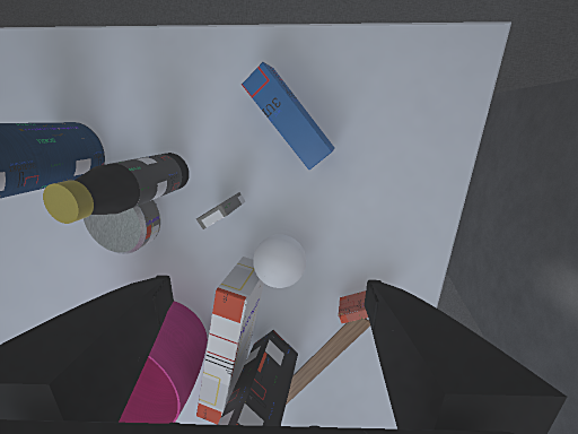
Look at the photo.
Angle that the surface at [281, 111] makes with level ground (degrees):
0
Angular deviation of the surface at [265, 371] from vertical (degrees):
0
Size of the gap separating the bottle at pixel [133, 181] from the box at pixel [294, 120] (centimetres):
11.3
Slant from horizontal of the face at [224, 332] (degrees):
0
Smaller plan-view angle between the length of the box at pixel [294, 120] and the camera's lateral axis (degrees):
50
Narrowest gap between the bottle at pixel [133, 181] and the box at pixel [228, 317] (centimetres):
10.8
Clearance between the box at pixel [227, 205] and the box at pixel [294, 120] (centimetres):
8.5
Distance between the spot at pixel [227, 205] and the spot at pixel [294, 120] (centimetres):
10.5
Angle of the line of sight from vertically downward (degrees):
23
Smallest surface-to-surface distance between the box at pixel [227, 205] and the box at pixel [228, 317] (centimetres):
5.6
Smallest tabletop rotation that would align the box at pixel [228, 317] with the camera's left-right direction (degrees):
77
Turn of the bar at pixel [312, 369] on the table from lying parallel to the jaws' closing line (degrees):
58
